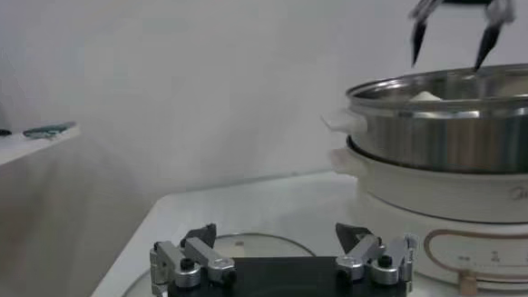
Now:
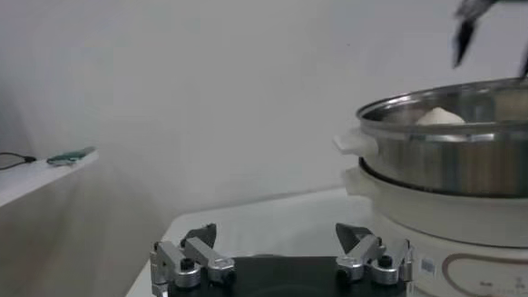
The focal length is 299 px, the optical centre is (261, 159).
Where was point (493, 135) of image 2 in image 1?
[477, 112]
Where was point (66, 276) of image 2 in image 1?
[43, 256]
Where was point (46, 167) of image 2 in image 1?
[23, 140]
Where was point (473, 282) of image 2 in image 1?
[452, 257]
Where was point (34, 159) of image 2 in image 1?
[9, 132]
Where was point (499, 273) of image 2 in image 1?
[477, 248]
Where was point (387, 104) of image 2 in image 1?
[377, 87]
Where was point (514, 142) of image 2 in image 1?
[497, 119]
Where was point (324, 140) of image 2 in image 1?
[311, 123]
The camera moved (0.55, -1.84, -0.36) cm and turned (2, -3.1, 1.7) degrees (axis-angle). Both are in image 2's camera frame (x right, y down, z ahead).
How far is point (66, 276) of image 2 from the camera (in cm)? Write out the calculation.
In image 1: (43, 256)
Lens distortion: small
Corrected for the turn = (43, 256) rotated by (-2, 3.1, -1.7) degrees = (67, 270)
Shift in y = 270 - 276 = -6 px, too small to triangulate
Depth ≈ 81.6 cm
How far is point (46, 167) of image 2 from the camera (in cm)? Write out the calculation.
In image 1: (23, 140)
Lens distortion: small
Corrected for the turn = (23, 140) rotated by (-2, 3.1, -1.7) degrees = (48, 158)
Shift in y = 158 - 167 = -9 px, too small to triangulate
Depth ≈ 51.8 cm
